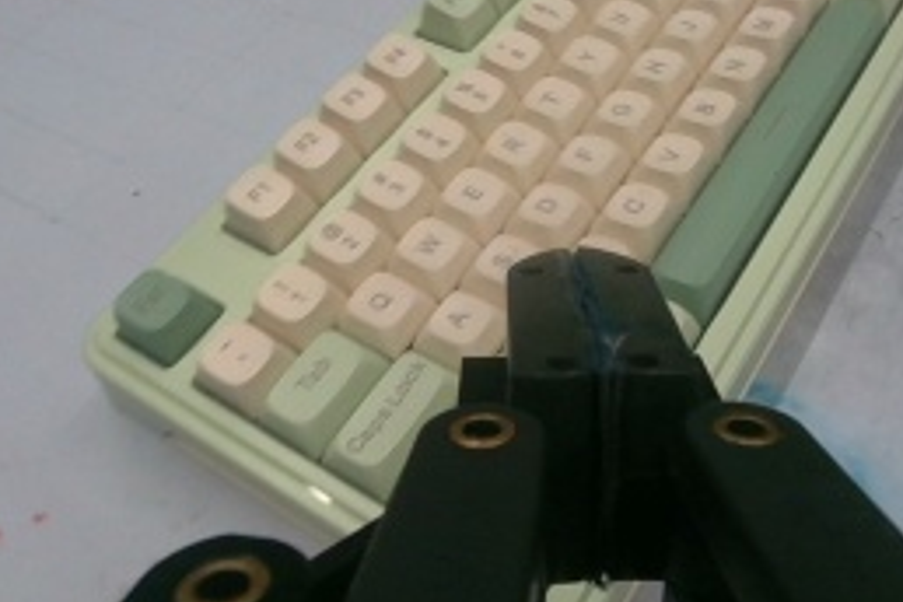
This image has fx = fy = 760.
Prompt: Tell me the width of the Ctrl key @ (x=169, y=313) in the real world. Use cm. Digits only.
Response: 2

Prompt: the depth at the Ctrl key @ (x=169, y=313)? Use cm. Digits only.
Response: 17

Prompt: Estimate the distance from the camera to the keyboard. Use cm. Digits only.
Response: 20

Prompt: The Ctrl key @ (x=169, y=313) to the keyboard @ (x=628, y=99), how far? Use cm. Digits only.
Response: 13

